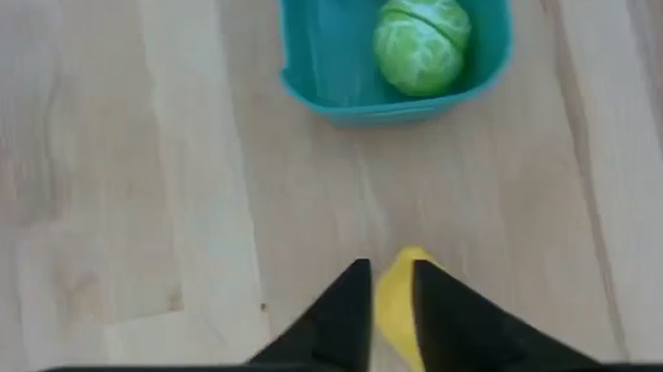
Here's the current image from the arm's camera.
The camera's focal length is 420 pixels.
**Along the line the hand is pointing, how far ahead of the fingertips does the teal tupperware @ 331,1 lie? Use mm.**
For the fingertips to be even with the teal tupperware @ 331,1, the arm must advance 175 mm.

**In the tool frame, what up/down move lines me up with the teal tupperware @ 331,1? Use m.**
For the arm to point straight at the teal tupperware @ 331,1, its up/down shift in the gripper's frame is 0.086 m up.

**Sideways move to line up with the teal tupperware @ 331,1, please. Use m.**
Taken left-right from the claw, the teal tupperware @ 331,1 is located 0.025 m left.

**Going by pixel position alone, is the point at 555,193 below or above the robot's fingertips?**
In the camera image, the point at 555,193 is above the robot's fingertips.

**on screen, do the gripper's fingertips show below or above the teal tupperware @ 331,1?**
In the image, the gripper's fingertips are below the teal tupperware @ 331,1.

